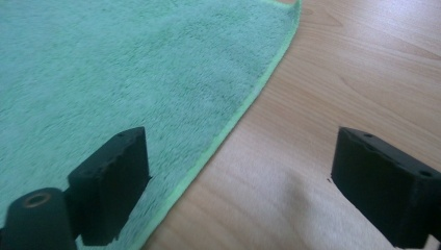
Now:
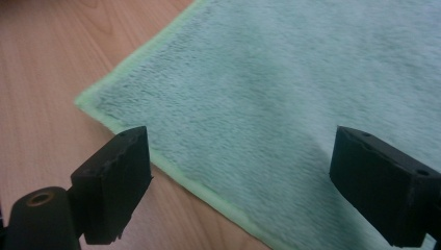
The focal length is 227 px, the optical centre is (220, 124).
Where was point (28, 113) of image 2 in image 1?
out of view
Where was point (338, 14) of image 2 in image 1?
[43, 58]
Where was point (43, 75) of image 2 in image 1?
out of view
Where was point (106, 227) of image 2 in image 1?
on the gripper
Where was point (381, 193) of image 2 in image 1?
on the gripper
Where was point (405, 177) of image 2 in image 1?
on the gripper
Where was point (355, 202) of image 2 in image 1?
on the gripper
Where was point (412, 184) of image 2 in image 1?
on the gripper
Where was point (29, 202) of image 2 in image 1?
on the gripper
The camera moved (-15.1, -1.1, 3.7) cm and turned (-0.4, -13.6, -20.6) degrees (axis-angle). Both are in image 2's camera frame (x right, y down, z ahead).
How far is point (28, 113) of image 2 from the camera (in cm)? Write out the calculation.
In image 1: out of view, so can't triangulate
Depth by eye ≈ 14.9 cm
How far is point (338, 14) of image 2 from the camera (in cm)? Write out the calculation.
In image 1: (43, 58)
Lens distortion: small
Without the rotation = (43, 58) rotated by (0.4, 13.6, 20.6) degrees = (145, 22)
Disparity in x = 145 - 338 = -193 px
Pixels from centre = 145 - 220 = -75 px
Depth = (focal length · move right - pixels from centre · move ahead) / disparity = (227 · (-15.1) - (-75) · 3.7) / (-193) = (-3427.7 - (-277.5)) / (-193) = -3150.2 / (-193) = 16.3 cm
